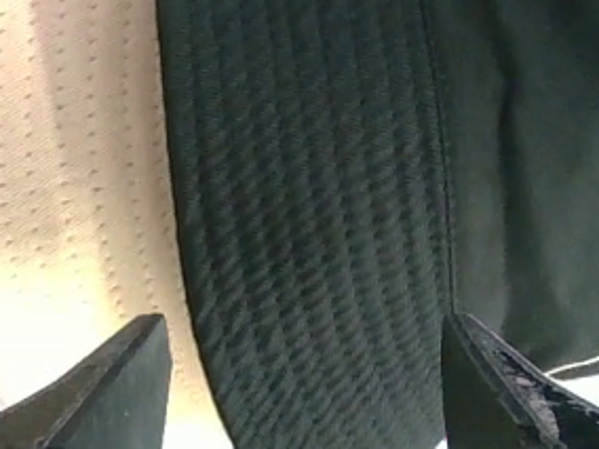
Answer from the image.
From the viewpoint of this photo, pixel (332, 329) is 17.3 cm away.
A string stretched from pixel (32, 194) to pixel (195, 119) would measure 4.0 cm.
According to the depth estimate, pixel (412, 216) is 17.3 cm from the camera.
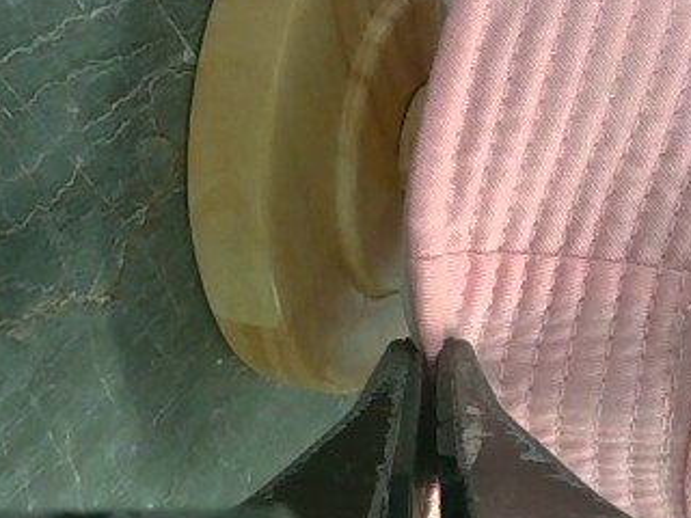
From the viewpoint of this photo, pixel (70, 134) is 16.3 cm away.
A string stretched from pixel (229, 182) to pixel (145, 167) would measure 1.8 cm.
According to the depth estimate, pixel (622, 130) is 15.2 cm from the camera.
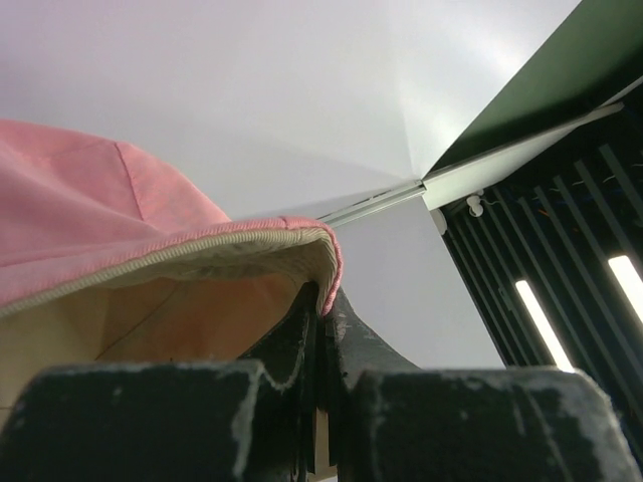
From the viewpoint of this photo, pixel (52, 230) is 17.4 cm away.
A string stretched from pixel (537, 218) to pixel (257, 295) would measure 238.8 cm.
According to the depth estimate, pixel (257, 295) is 16.8 cm from the camera.
